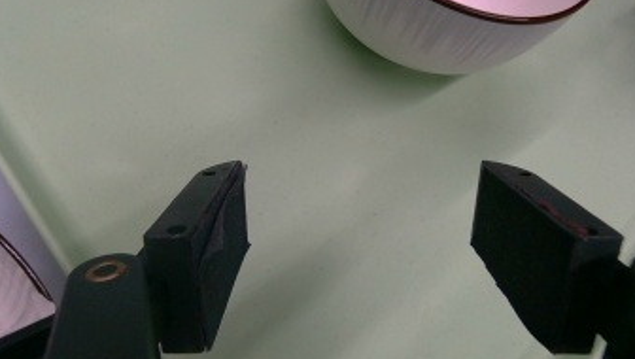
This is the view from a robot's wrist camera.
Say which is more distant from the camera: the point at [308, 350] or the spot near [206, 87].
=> It would be the spot near [206, 87].
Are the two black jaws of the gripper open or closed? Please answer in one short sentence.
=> The jaws are open.
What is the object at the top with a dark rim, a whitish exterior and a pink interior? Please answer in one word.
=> Bowl
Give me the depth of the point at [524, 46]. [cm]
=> Somewhere near 14.4 cm.
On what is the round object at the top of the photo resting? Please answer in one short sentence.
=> It is resting on a smooth, pale greenish surface.
